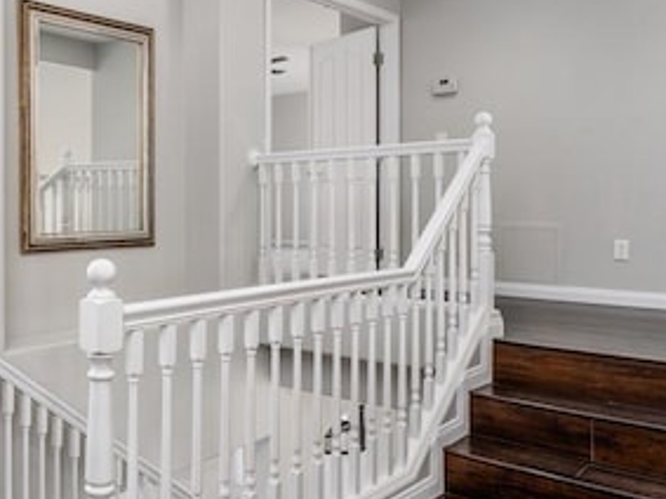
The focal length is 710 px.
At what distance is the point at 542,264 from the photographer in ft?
17.0

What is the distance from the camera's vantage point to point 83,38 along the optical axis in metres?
3.50

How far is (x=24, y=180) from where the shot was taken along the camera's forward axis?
3112mm

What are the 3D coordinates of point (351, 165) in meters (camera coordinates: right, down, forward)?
(0.08, -0.46, 3.96)

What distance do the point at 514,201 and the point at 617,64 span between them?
1.05 meters

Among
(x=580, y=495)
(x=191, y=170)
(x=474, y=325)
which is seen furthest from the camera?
(x=191, y=170)

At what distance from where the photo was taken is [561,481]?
2885 mm

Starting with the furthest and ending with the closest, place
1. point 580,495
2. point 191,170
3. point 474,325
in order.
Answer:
point 191,170, point 474,325, point 580,495

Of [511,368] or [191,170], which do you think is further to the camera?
[191,170]

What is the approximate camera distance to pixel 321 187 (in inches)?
172

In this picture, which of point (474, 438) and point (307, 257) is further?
point (307, 257)

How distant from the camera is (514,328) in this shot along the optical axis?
392 cm

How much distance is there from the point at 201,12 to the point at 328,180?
124 cm

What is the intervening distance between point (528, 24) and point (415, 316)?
2.94 metres

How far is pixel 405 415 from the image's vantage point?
3.02 metres

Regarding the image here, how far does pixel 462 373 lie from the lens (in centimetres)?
324

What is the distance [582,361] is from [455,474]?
774mm

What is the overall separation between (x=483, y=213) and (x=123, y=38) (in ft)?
6.85

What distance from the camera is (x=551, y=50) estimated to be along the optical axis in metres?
5.07

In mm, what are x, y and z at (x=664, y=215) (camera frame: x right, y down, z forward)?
(1936, -218, 4800)

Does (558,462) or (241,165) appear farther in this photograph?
(241,165)

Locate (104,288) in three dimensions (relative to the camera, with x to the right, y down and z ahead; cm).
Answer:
(-55, 9, 164)

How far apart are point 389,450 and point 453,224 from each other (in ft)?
3.37
